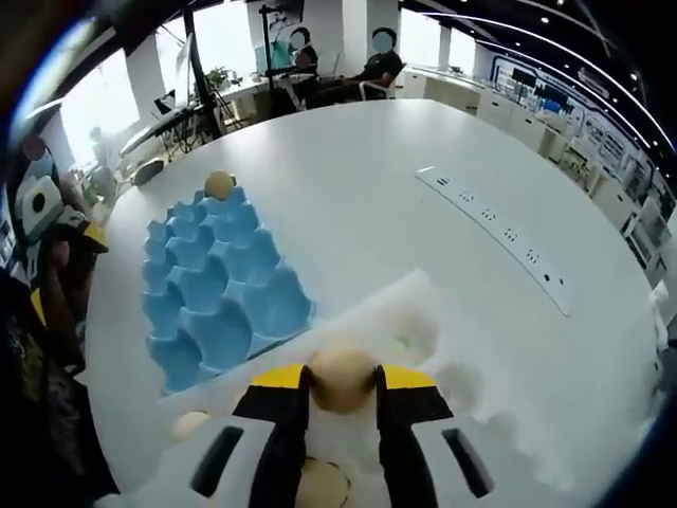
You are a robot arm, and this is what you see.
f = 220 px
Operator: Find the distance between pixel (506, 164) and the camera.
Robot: Roughly 36.7 cm from the viewpoint.
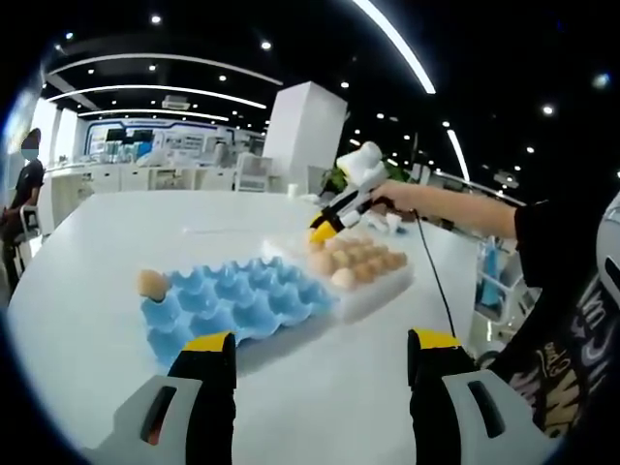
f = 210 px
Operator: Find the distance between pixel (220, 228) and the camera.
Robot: Roughly 51.2 cm from the viewpoint.
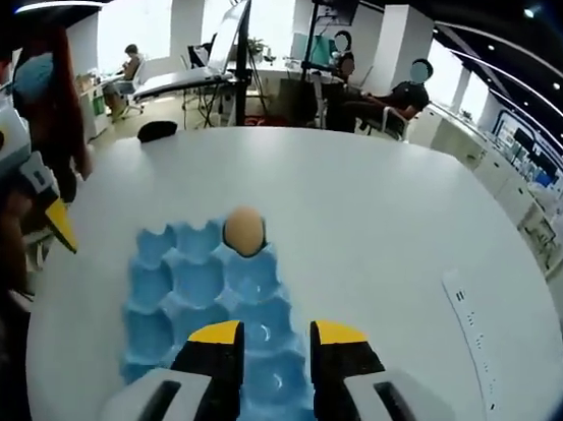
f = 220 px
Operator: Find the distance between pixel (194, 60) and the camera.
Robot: Roughly 168.7 cm from the viewpoint.
